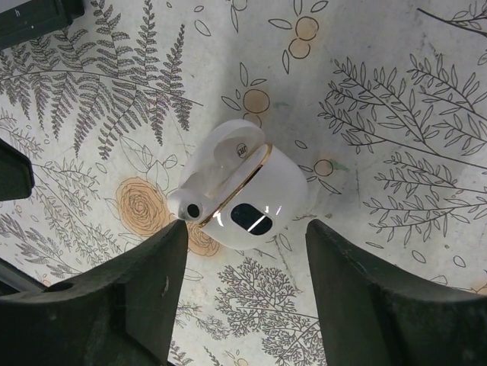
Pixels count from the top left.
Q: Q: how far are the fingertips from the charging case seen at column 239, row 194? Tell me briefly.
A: About 2.2 cm straight-line.
